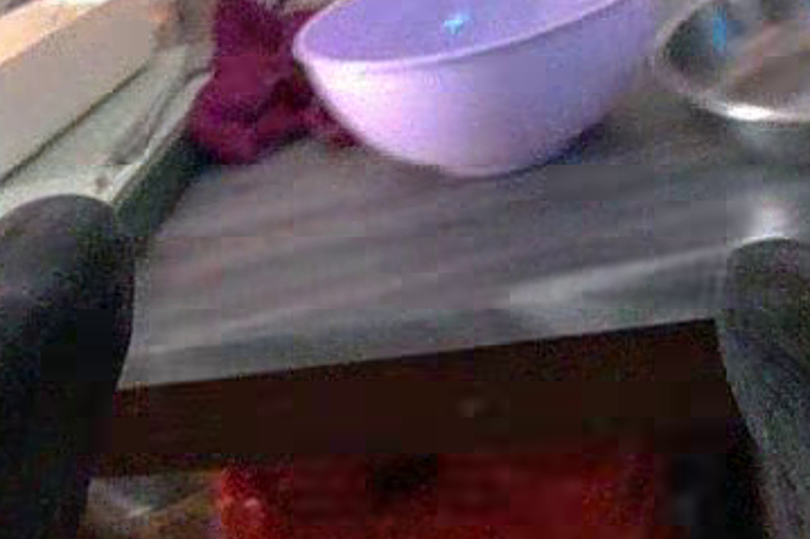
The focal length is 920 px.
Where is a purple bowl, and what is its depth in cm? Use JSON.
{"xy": [472, 64], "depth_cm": 28.1}
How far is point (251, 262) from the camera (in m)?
0.333
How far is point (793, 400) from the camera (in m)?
0.085
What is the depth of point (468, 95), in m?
0.289
